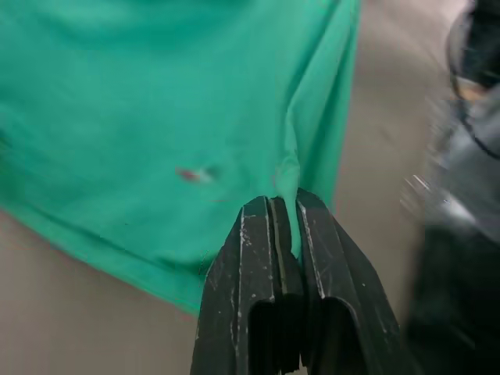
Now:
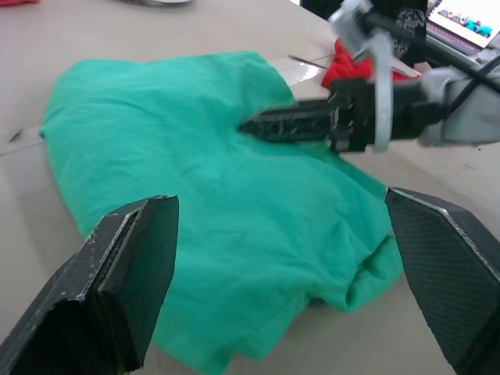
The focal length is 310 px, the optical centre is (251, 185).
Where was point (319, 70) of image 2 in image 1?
out of view
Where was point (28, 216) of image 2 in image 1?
out of view
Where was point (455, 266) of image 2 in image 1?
on the gripper
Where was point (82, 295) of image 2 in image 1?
on the gripper
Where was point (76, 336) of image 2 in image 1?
on the gripper
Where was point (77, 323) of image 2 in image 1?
on the gripper
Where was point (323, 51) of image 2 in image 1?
out of view
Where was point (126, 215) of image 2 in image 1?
on the gripper
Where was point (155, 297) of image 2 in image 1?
on the gripper
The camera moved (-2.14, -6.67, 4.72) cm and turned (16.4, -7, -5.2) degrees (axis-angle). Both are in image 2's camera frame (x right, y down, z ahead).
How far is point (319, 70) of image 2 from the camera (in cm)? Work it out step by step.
In image 1: out of view, so can't triangulate
Estimated depth ≈ 46.3 cm
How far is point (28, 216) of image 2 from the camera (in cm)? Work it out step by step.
In image 1: out of view, so can't triangulate
Estimated depth ≈ 17.7 cm
